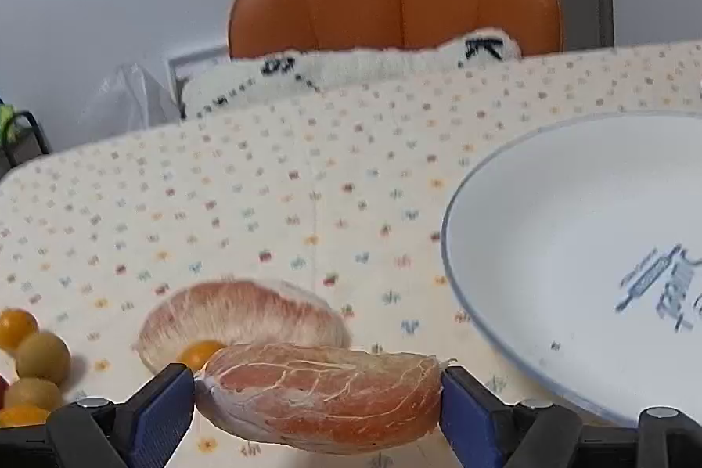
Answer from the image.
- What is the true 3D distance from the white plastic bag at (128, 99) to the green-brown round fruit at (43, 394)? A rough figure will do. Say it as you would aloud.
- one thousand four hundred six millimetres
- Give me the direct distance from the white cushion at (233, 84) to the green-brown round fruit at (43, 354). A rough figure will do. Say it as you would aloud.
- five hundred eighty-eight millimetres
